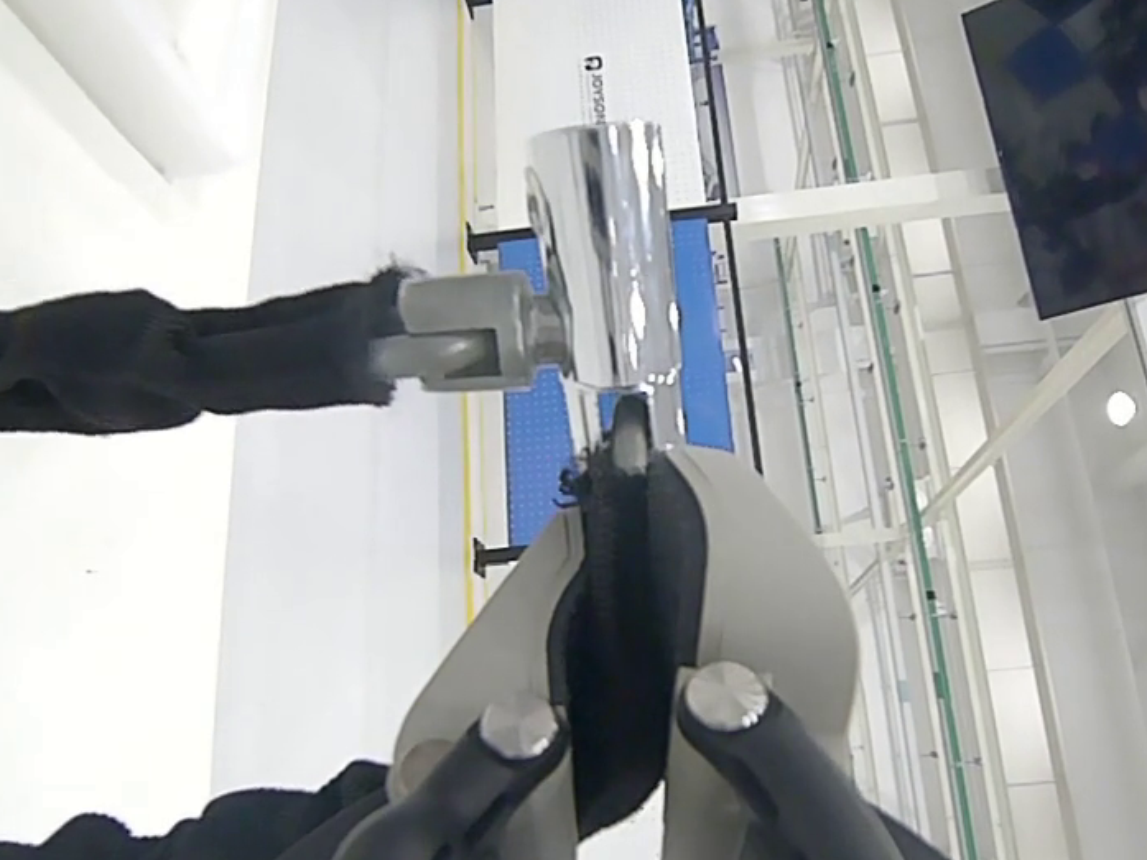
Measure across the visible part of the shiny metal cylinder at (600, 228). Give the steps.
Real size ≈ 3.7 cm
Opposite edges: (591, 126), (615, 391)
Apparent size = √((615 − 591)² + (391 − 126)²) = 266 px
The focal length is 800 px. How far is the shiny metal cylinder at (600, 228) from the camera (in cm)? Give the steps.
Depth = focal length × real size ÷ apparent size = 800 × 3.7 ÷ 266 = 11.1 cm
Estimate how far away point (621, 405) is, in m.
0.11
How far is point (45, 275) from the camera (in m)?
0.34
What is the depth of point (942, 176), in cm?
312.9
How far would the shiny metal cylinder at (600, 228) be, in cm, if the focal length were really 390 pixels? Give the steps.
Depth = focal length × real size ÷ apparent size = 390 × 3.7 ÷ 266 = 5.4 cm
